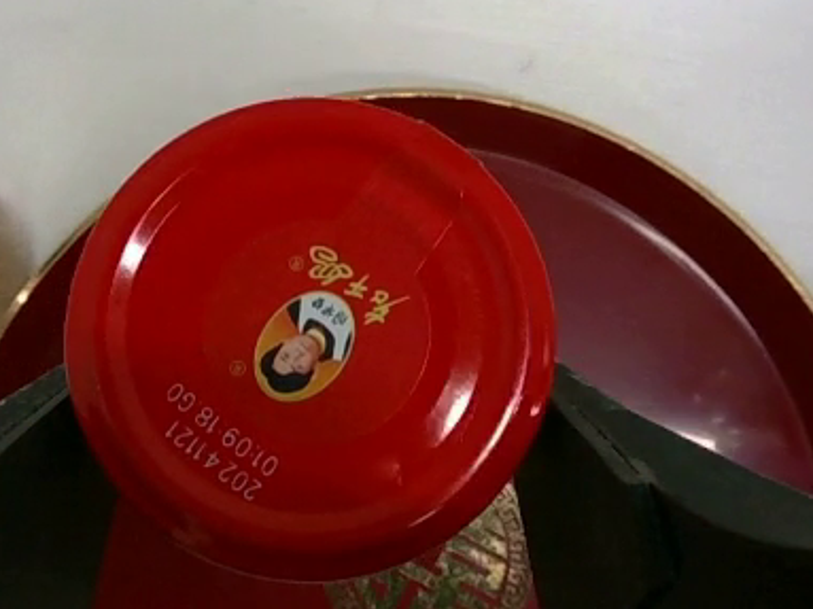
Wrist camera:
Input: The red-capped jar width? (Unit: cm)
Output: The span of the red-capped jar from edge to edge is 6.3 cm.
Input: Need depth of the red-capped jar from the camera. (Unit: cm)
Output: The camera is separated from the red-capped jar by 11.0 cm.
